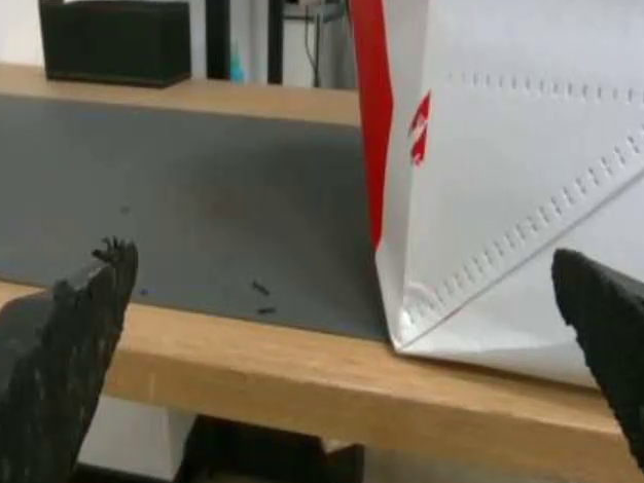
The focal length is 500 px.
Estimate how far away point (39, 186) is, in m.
0.431
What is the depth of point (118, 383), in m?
0.277
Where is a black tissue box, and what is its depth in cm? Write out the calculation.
Pixel: (131, 42)
Edges: (42, 38), (189, 45)
Span in the image = sqrt((189 - 42)**2 + (45 - 38)**2) = 147 px
Real span ~ 23.0 cm
Depth = focal length * real span / span in the image = 500 * 23.0 / 147 = 78.2 cm
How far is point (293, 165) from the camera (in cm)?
50.2
